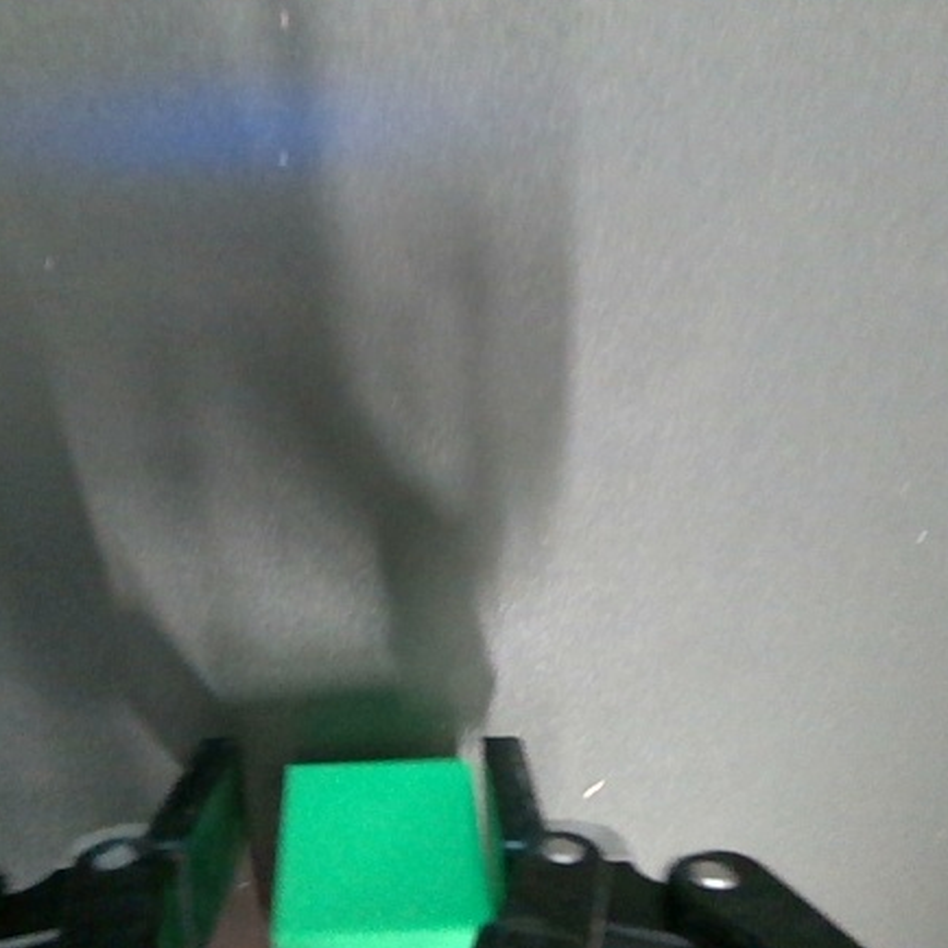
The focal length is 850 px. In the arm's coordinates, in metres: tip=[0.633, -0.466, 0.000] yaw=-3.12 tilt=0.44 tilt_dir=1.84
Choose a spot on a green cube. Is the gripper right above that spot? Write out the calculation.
Green cube: at (381, 905)
Where the gripper would land: (360, 798)
Gap right in the image: about 0.001 m
Gap up in the image: about 0.020 m (measured parallel to the ground, though from here the point appears below the landing spot)
Image right, in the arm's axes = (cos(yaw), sin(yaw)) = (cos(-3.12), sin(-3.12)) = (-1.000, -0.022)
Image up, in the arm's axes = (-sin(yaw), cos(yaw)) = (0.022, -1.000)
Move = gap right * image right + gap up * image up = 0.001 * (-1.000, -0.022) + 0.020 * (0.022, -1.000) = (-0.001, -0.020) m
Target = tip + move = (0.633, -0.466) + (-0.001, -0.020) = (0.632, -0.486) m
Length of the move = sqrt((-0.001)^2 + (-0.020)^2) = 0.02002 m
Lined up (within 0.02 m)? 0.02002 >= 0.02, so no
